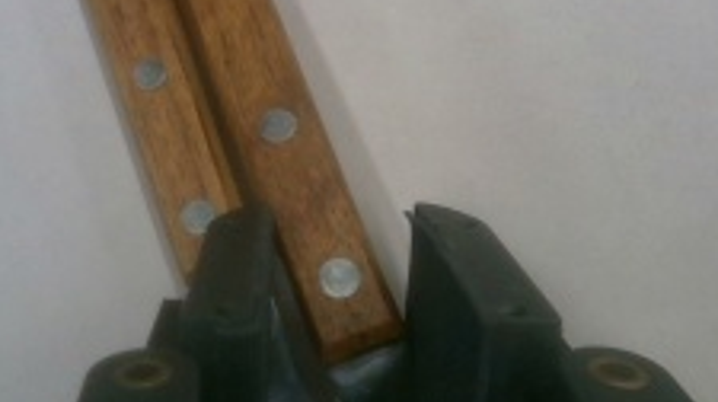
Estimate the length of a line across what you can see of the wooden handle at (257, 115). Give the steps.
Actual size ≈ 1.3 cm
Edge pixels: (221, 130), (306, 96)
Size in the image = √((306 − 221)² + (130 − 96)²) = 92 px
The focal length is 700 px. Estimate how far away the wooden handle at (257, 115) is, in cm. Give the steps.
Distance = focal length × actual size / size in the image = 700 × 1.3 / 92 = 9.9 cm
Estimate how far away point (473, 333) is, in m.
0.070
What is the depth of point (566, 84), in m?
0.128
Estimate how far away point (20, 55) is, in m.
0.133
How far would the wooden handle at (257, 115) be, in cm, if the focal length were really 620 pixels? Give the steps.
Distance = focal length × actual size / size in the image = 620 × 1.3 / 92 = 8.8 cm
